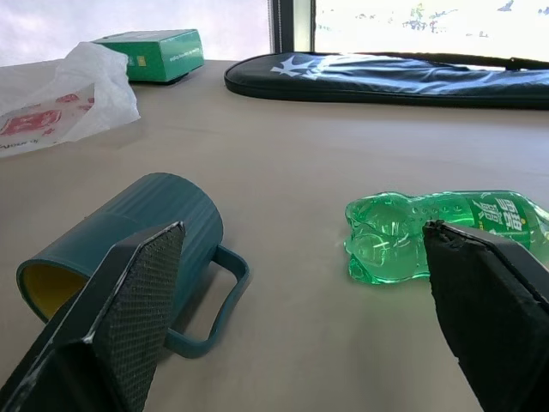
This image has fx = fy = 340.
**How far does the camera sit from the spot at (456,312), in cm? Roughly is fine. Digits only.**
8

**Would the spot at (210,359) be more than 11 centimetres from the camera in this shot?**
Yes.

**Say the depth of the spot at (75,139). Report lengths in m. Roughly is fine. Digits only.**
0.46

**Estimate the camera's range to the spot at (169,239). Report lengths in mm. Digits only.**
91

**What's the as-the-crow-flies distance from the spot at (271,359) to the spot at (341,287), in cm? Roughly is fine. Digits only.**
7

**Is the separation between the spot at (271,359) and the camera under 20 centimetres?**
Yes.

